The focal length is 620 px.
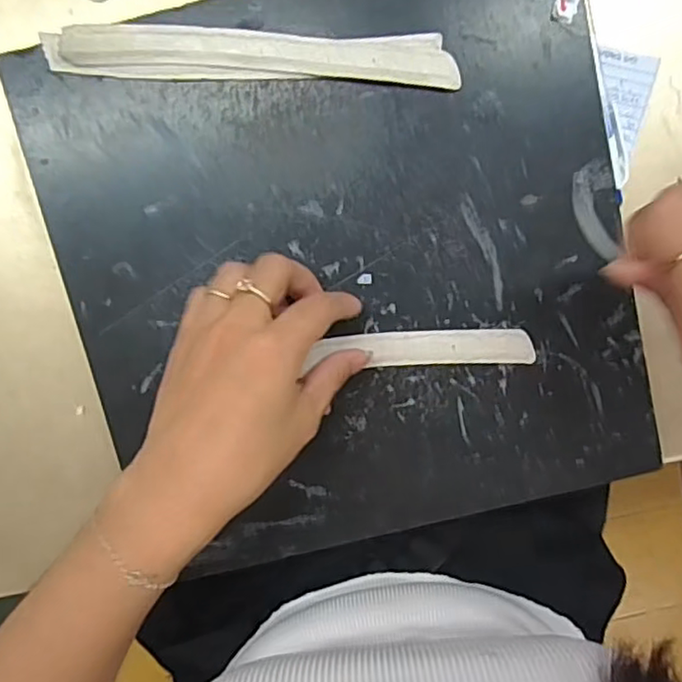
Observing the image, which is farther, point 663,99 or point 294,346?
point 663,99

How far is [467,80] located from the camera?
335 millimetres

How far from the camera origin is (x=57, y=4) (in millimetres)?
350

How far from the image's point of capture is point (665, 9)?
356 mm

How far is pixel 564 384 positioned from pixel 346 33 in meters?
0.222

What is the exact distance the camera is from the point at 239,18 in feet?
1.084

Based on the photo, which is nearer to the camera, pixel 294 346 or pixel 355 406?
pixel 294 346

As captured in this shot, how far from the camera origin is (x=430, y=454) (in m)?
0.355

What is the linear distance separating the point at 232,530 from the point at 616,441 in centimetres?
22.7

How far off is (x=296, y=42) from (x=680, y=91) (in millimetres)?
216

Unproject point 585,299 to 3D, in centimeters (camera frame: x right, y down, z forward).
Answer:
(13.4, -2.2, 34.8)

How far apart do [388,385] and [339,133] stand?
138 mm

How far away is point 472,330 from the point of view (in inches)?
13.67

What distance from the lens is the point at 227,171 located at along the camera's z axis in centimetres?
33.8

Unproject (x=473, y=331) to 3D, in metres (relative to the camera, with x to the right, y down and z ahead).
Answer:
(0.073, -0.004, 0.347)

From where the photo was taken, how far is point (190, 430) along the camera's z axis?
0.266 meters

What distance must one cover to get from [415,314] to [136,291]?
0.507ft

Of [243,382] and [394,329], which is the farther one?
[394,329]

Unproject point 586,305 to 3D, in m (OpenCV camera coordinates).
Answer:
(0.135, -0.018, 0.348)

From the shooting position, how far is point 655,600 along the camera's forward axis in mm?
1145

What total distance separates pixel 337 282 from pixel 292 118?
0.292 feet
